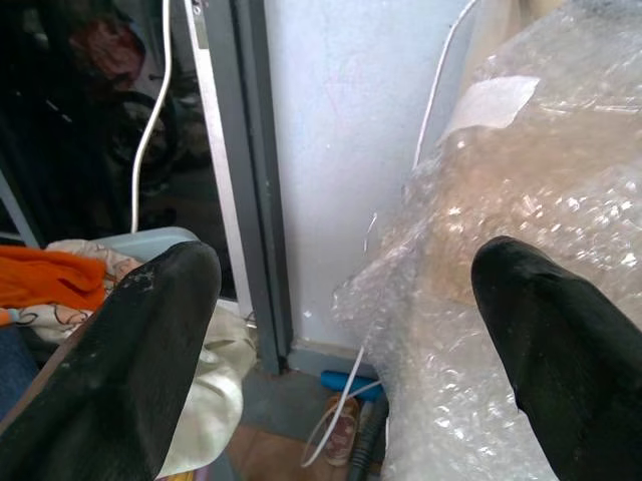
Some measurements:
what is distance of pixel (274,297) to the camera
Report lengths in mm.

About 859mm.

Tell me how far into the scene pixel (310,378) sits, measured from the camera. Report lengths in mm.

About 998mm.

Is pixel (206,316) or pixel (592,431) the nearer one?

Pixel (592,431).

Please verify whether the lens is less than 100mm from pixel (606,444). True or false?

True.

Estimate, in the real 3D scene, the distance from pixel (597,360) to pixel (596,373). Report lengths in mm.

About 2mm.

